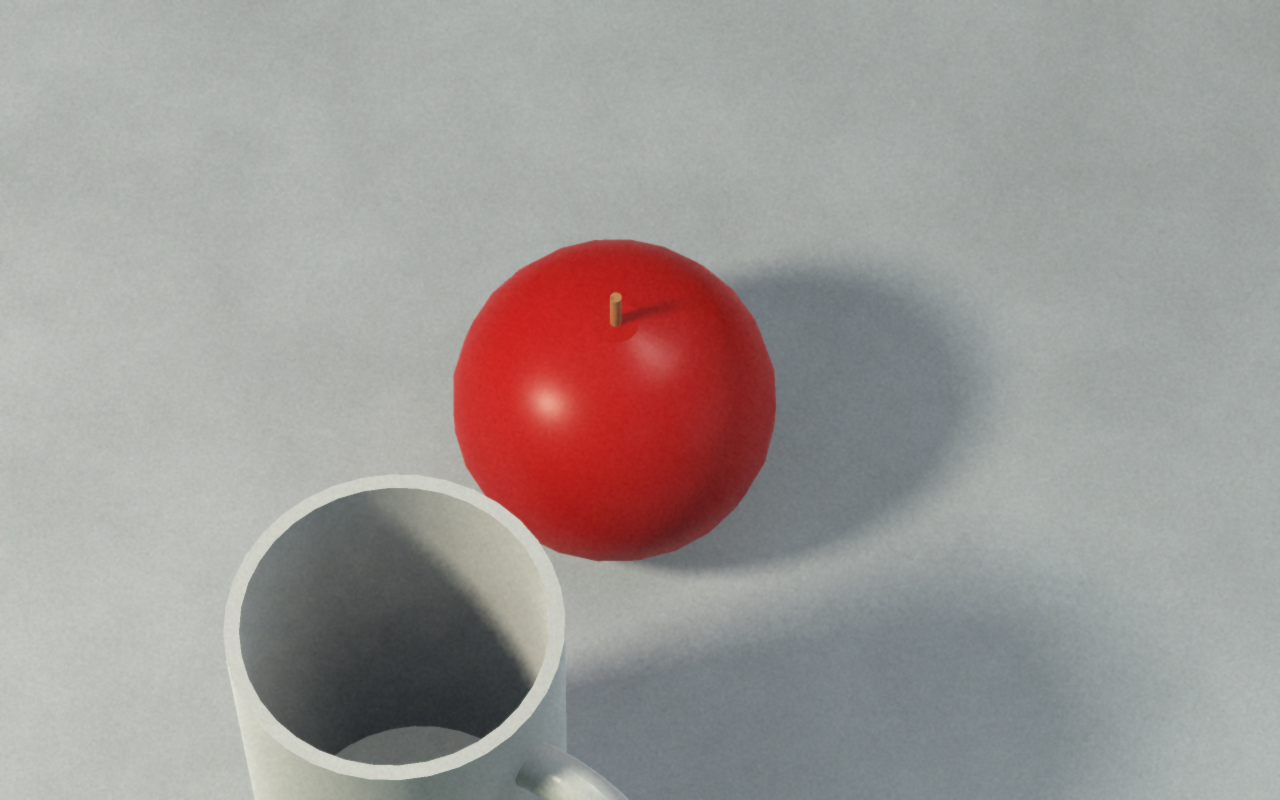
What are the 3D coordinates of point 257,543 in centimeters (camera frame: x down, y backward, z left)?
(2.8, -66.6, 7.5)

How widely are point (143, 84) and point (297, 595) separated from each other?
214 mm

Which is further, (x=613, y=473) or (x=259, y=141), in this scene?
(x=259, y=141)

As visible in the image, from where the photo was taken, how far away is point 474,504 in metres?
0.671

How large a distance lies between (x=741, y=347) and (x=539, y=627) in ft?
0.334

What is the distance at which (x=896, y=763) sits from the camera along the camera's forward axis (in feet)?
2.524

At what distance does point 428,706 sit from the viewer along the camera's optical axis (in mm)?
759

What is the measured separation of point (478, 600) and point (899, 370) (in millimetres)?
158

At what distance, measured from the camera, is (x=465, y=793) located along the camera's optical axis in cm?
65.4

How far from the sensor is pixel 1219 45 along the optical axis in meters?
0.872

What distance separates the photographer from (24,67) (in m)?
0.863

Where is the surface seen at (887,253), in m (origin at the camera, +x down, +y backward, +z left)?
(-0.036, -0.839, -0.061)

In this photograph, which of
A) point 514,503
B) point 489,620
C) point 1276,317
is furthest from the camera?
point 1276,317

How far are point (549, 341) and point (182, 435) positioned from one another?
0.110m

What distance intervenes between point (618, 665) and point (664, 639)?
1.2cm

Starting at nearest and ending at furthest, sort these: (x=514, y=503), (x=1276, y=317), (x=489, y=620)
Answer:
1. (x=489, y=620)
2. (x=514, y=503)
3. (x=1276, y=317)

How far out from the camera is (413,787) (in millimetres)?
645

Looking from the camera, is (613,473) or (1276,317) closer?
(613,473)

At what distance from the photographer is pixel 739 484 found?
30.03 inches

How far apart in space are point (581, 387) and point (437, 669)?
0.069 meters

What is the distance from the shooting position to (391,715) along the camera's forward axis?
0.761 m

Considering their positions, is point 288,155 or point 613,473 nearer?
point 613,473

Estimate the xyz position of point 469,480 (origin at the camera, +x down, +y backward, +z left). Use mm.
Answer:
(19, -805, 40)
